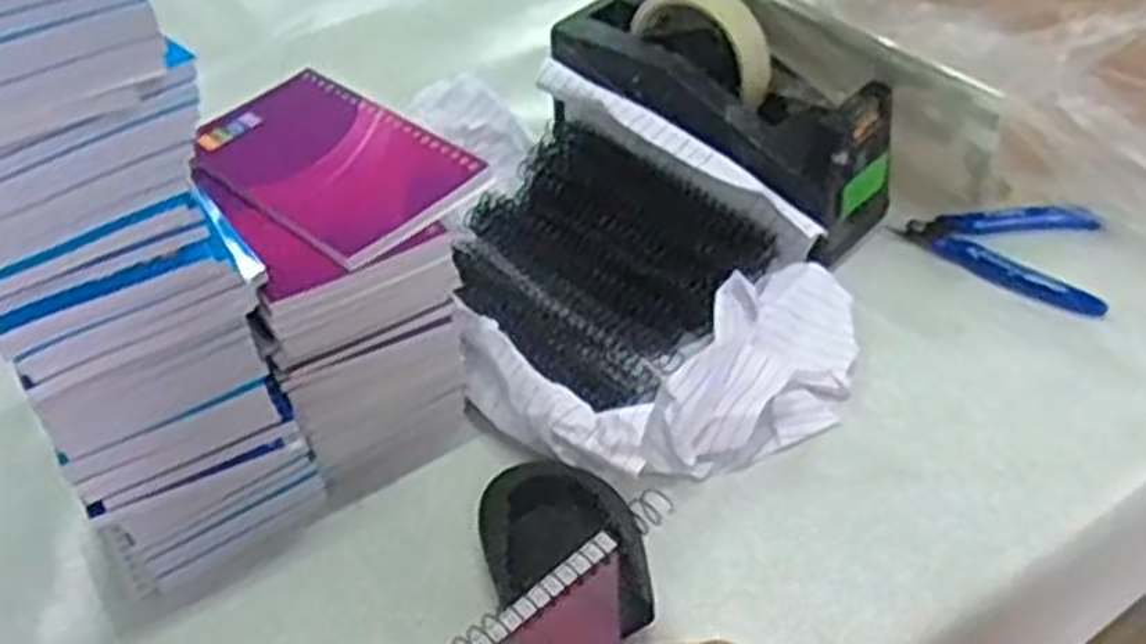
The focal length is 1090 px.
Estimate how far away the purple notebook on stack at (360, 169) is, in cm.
49.1
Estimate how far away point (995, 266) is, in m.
0.617
